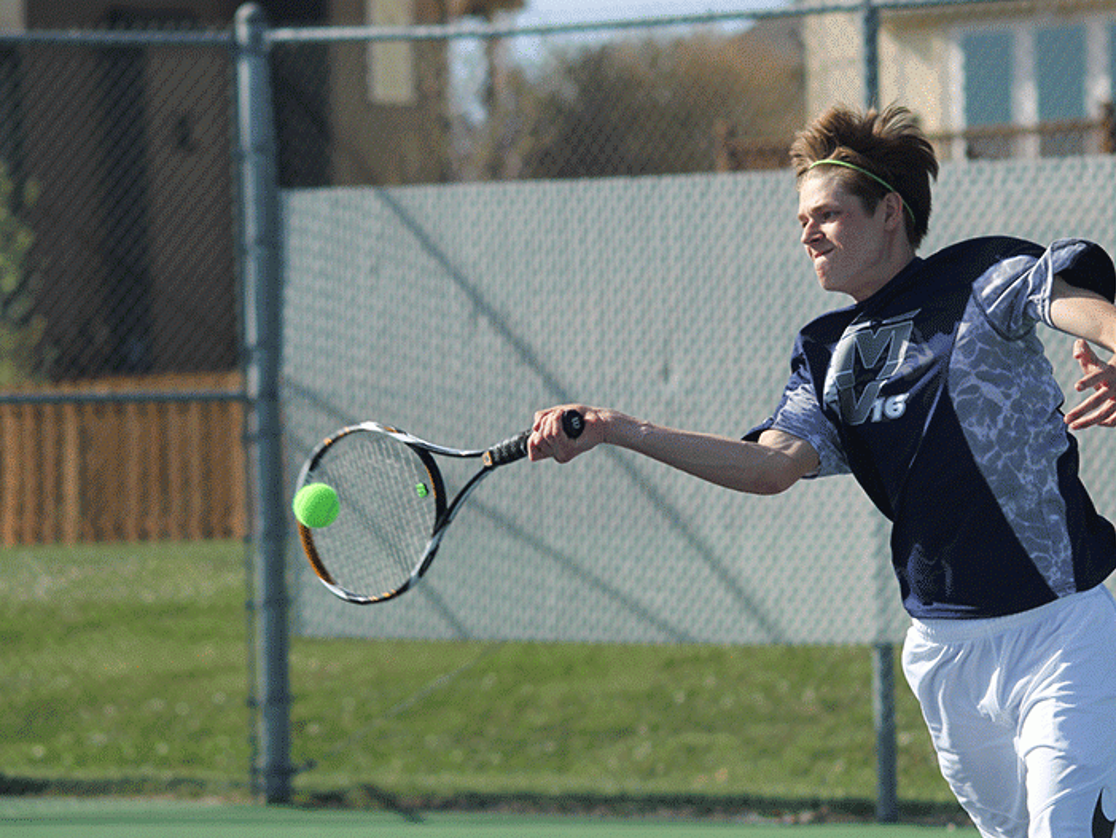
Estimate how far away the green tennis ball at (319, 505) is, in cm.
806.2
